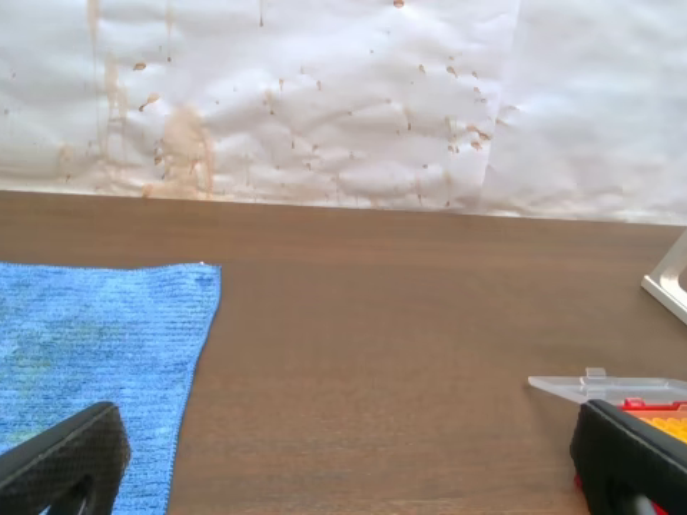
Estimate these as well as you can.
Depth estimate for point x=219, y=395, please. Round it. Write numbers in words.
thirty-two centimetres

Range to point x=339, y=36? Round it. Write numbers in words.
fifty-three centimetres

Say whether point x=660, y=356 is located less than 60 centimetres from the camera that shot this. Write 1 for yes and 0 for no.
1

Give me the range from the camera to point x=258, y=23. Round it. Write numbers in words.
fifty-two centimetres

